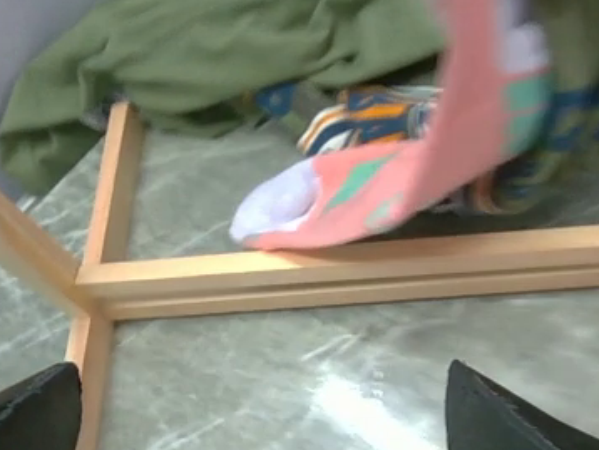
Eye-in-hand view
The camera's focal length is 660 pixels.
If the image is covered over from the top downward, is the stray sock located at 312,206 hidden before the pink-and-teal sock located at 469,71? no
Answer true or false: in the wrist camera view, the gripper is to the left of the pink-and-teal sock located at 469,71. true
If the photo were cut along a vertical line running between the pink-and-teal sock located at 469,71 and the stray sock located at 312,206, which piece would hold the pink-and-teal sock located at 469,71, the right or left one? right
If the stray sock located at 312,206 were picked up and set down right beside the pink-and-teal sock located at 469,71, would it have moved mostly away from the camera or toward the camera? toward the camera
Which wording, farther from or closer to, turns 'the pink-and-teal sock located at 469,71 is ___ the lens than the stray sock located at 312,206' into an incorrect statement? farther from
